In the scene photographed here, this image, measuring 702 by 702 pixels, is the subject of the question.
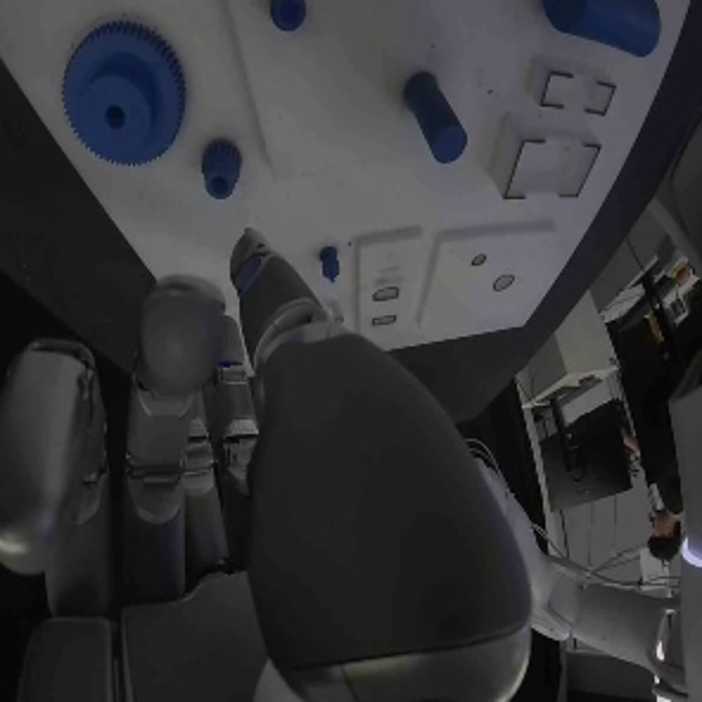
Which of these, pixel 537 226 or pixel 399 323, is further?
pixel 399 323

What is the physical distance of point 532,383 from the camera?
1.48 m

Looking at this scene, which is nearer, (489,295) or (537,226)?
(537,226)

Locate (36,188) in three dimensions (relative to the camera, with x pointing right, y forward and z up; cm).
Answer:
(-19.1, 12.6, 9.0)

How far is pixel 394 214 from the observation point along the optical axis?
22.3cm

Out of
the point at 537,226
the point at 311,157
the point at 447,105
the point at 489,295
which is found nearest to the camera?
the point at 447,105

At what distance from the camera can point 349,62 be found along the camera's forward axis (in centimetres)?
12.7

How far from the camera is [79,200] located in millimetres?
146

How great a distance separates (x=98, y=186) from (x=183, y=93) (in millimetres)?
78

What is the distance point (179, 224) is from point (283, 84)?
106 millimetres

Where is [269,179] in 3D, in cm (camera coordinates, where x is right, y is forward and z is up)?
(-4.7, 18.0, 8.4)

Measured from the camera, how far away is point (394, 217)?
0.737ft

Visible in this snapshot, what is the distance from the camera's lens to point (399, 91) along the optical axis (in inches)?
5.55

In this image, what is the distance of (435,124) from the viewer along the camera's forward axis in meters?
0.12

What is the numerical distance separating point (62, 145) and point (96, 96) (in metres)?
0.05

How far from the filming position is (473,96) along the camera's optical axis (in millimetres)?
159

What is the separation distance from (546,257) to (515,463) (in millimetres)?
1254

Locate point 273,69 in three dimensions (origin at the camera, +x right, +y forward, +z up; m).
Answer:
(-0.030, 0.122, 0.103)

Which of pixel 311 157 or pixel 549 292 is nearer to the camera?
pixel 311 157

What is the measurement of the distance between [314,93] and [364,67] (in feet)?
0.08

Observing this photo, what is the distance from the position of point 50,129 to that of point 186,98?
8.1cm

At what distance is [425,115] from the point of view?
0.425 feet

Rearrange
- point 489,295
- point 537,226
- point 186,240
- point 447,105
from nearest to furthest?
point 447,105
point 186,240
point 537,226
point 489,295
